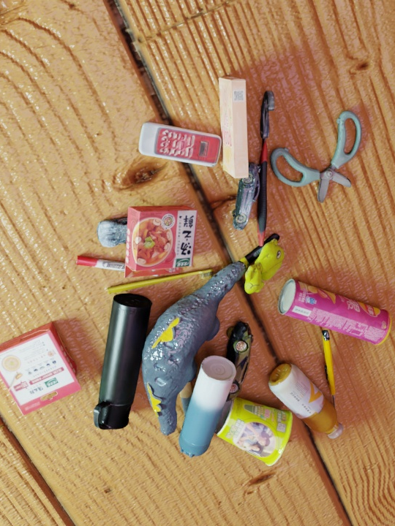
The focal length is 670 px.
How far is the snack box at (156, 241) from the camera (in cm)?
114.0
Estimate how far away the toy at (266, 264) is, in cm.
121.3
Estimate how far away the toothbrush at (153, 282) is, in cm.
119.6
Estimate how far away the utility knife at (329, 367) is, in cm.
132.1
